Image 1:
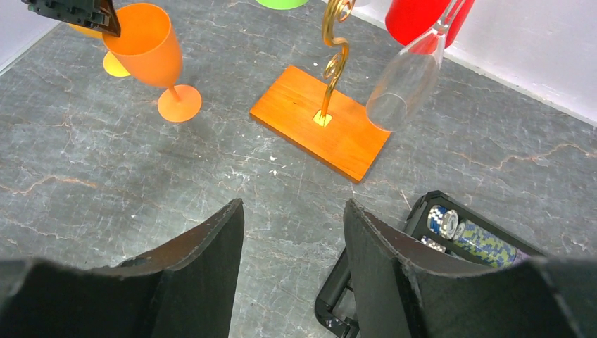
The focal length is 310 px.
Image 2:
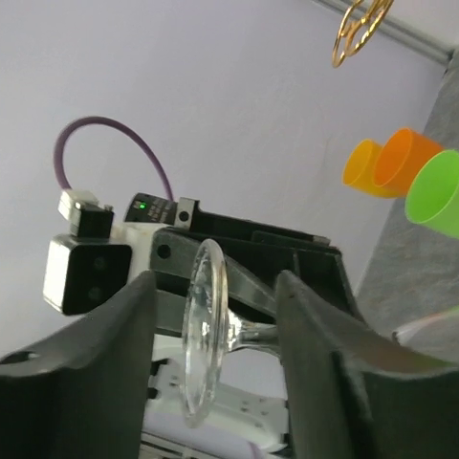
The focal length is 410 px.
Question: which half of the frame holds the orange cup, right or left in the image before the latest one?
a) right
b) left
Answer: b)

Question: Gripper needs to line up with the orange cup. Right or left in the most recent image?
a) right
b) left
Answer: a)

